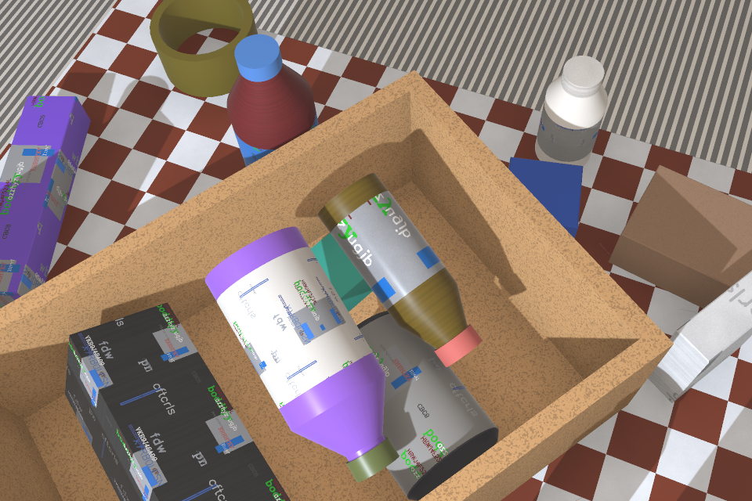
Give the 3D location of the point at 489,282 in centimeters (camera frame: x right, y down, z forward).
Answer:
(8.9, 2.5, 62.5)

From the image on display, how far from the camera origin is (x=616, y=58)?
5.061 feet

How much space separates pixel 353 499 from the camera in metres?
0.553

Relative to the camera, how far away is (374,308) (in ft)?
2.032

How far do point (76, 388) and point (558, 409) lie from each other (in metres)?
0.316

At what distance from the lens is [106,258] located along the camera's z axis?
1.698ft

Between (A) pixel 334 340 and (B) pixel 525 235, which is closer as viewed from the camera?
(A) pixel 334 340

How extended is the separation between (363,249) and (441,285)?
5.5 cm

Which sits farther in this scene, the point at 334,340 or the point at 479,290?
the point at 479,290

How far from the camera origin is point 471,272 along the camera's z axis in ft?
2.068

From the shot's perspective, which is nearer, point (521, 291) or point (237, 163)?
point (521, 291)

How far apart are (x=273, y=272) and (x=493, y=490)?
18.6 centimetres

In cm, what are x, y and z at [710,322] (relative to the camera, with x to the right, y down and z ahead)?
(21.4, 4.6, 51.3)

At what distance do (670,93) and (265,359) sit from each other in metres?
1.248

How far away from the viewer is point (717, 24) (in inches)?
61.80

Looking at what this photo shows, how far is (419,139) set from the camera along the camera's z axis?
0.606m

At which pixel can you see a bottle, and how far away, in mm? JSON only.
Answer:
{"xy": [399, 267], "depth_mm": 509}

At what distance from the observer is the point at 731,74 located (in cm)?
151.0
